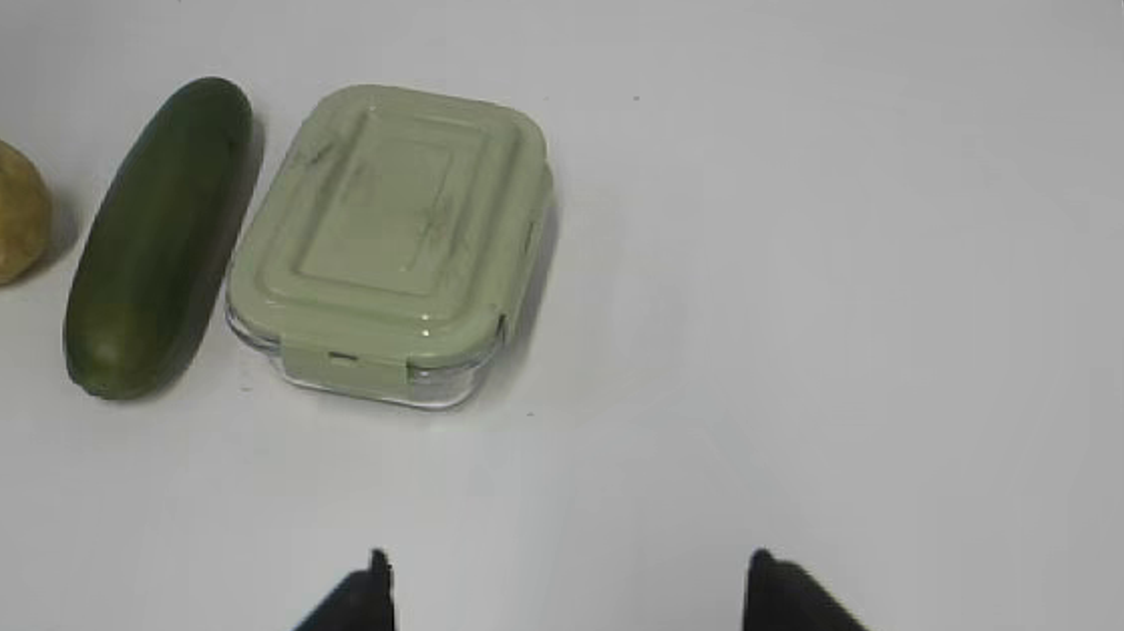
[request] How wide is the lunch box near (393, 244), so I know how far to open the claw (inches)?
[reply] 4.4 inches
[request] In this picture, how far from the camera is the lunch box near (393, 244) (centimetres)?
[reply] 37.6 centimetres
